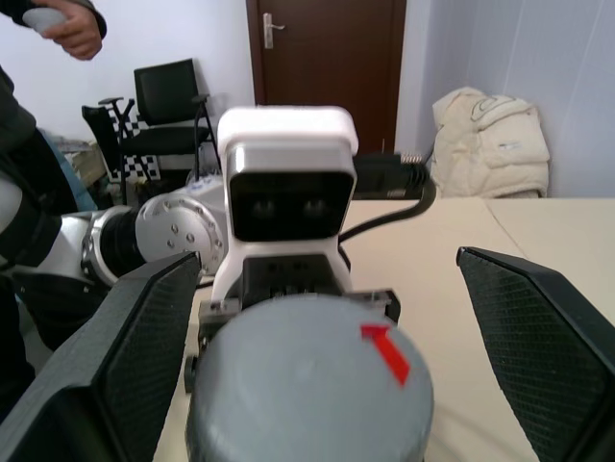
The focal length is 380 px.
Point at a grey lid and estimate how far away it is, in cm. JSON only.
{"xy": [291, 389], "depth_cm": 7.1}
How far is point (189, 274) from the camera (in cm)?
9.2
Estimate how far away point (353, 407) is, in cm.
6.9
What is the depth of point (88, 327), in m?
0.063
